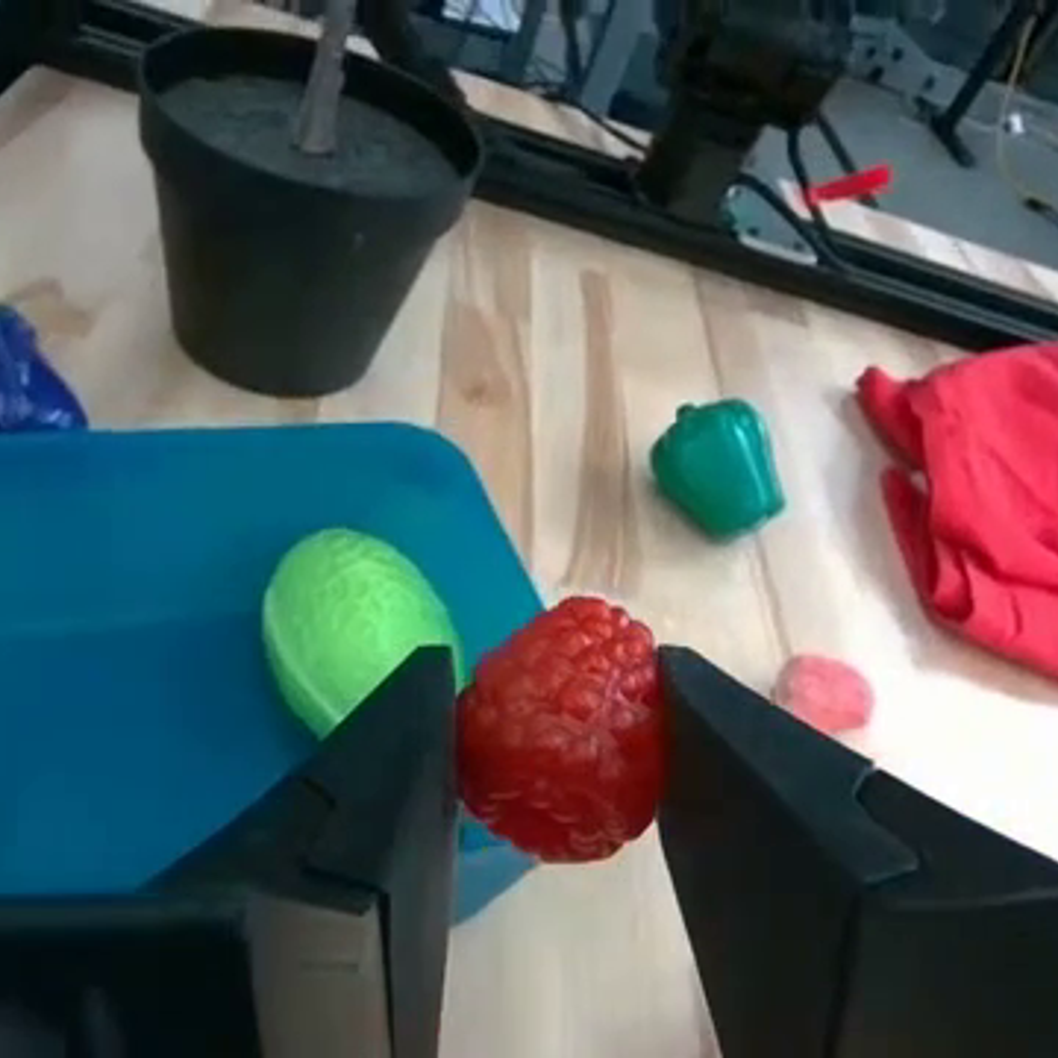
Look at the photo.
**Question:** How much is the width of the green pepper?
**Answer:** About 4.6 centimeters

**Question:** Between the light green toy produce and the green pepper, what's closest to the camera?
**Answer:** The light green toy produce

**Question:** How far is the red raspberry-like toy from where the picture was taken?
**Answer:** About 9.5 centimeters

